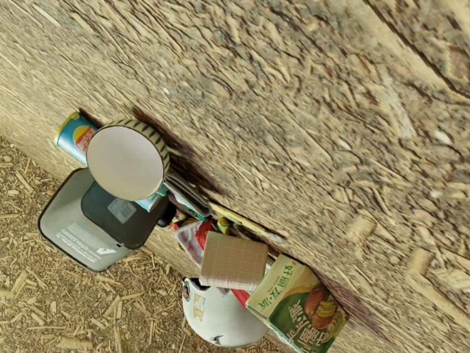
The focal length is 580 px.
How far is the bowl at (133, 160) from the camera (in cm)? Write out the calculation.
Edge pixels: (86, 160), (169, 160)
Real size parallel to the image plane ≈ 11.7 cm
Size in the image = 169 − 86 = 83 px
Distance = focal length × real size ÷ size in the image = 580 × 11.7 ÷ 83 = 81.8 cm
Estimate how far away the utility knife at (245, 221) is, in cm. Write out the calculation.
Edge pixels: (210, 206), (283, 240)
Real size parallel to the image plane ≈ 13.0 cm
Size in the image = √((283 − 210)² + (240 − 206)²) = 81 px
Distance = focal length × real size ÷ size in the image = 580 × 13.0 ÷ 81 = 93.1 cm
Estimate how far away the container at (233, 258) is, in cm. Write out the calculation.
Edge pixels: (202, 257), (265, 269)
Real size parallel to the image plane ≈ 11.5 cm
Size in the image = √((265 − 202)² + (269 − 257)²) = 64 px
Distance = focal length × real size ÷ size in the image = 580 × 11.5 ÷ 64 = 104.2 cm
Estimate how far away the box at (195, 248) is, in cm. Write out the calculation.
Edge pixels: (202, 221), (246, 310)
Real size parallel to the image plane ≈ 20.1 cm
Size in the image = √((246 − 202)² + (310 − 221)²) = 99 px
Distance = focal length × real size ÷ size in the image = 580 × 20.1 ÷ 99 = 117.8 cm
